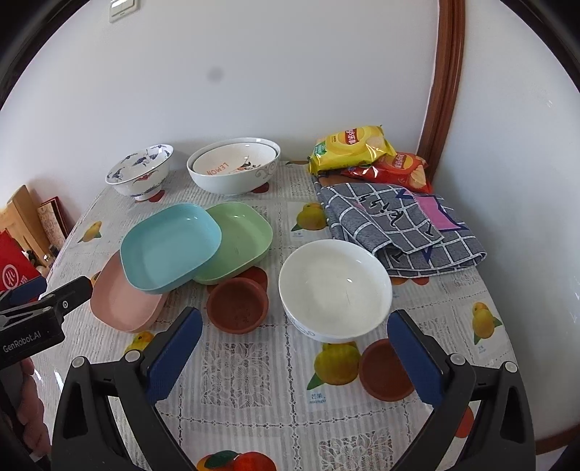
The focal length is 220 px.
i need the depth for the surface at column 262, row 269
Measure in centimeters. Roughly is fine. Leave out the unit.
31

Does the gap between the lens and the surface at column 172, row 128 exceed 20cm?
yes

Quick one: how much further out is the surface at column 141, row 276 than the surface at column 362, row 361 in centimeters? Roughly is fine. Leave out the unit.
4

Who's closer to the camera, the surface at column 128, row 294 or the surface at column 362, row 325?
surface at column 362, row 325

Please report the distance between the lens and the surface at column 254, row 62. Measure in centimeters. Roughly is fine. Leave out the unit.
37

